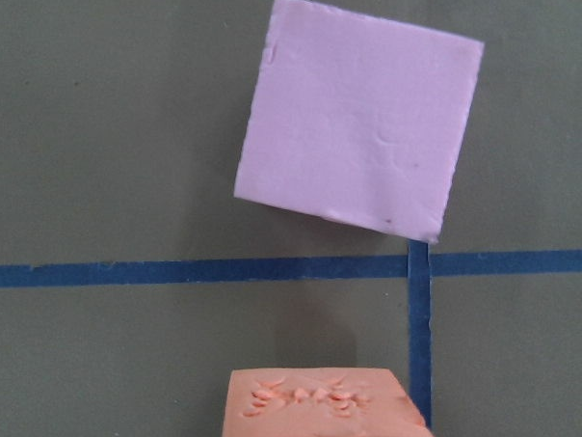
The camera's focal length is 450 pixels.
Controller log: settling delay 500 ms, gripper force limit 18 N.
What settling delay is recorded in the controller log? The recorded settling delay is 500 ms.
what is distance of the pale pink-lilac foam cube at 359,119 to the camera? In this image, the depth of the pale pink-lilac foam cube at 359,119 is roughly 130mm.
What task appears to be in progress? Possibly handling or arranging blocks.
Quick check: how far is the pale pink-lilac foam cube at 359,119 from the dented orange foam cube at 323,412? The real-world distance between the pale pink-lilac foam cube at 359,119 and the dented orange foam cube at 323,412 is approximately 86mm.
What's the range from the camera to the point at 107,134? The estimated depth of the point at 107,134 from the camera is 190mm.
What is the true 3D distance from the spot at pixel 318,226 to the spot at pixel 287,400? distance from the spot at pixel 318,226 to the spot at pixel 287,400 is roughly 77mm
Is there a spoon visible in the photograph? No, there is no spoon visible.
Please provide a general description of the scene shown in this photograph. A lilac block with a square face rests on a plain grey surface marked with strips of blue tape. A salmon-orange block with a dented surface is partly visible at the bottom edge of the photograph.
